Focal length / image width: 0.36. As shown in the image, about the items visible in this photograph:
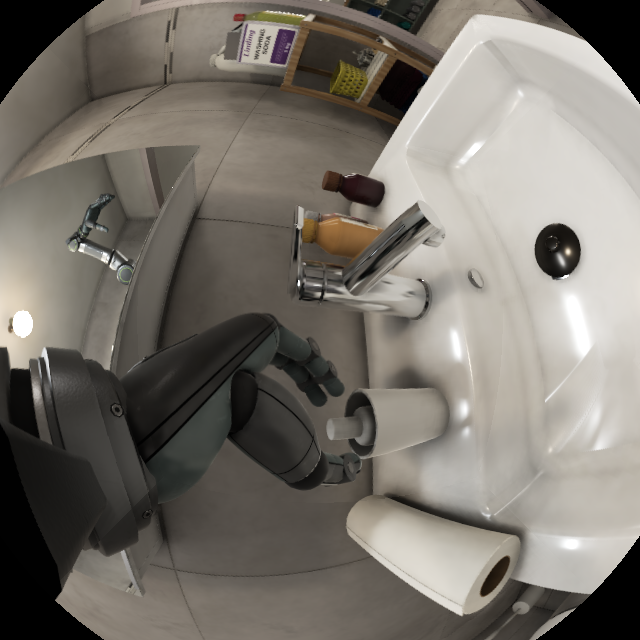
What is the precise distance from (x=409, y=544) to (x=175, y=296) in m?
0.425

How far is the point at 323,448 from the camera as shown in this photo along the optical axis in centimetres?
30.4

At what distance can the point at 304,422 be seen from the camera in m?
0.092

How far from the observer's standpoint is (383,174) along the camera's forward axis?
0.348 metres

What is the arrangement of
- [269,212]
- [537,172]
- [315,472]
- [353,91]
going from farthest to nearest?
[353,91] → [269,212] → [537,172] → [315,472]

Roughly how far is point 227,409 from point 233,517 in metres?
0.303

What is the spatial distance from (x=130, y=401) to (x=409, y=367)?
0.908 ft

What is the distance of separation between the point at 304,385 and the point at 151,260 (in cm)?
24.4

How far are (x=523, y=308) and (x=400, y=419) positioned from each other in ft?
0.630

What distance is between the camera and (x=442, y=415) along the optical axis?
0.190m

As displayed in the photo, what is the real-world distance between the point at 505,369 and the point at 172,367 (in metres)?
0.263

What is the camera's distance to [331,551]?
0.780 ft

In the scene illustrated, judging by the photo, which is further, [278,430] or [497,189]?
[497,189]

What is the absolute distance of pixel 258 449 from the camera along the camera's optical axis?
8.0 cm

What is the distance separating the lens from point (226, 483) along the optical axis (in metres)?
0.245

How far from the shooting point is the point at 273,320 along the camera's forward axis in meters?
0.141

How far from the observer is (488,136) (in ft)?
0.671

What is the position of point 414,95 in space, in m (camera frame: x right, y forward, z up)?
(0.433, 0.645, 1.029)

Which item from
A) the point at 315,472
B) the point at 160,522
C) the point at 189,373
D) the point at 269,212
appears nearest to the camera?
the point at 189,373

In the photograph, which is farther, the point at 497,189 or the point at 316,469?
the point at 497,189

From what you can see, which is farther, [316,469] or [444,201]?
[444,201]

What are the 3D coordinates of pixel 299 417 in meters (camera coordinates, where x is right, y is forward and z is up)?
(-0.009, 0.091, -0.041)

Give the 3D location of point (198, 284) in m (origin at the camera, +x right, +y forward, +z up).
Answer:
(-0.193, 0.333, 0.056)
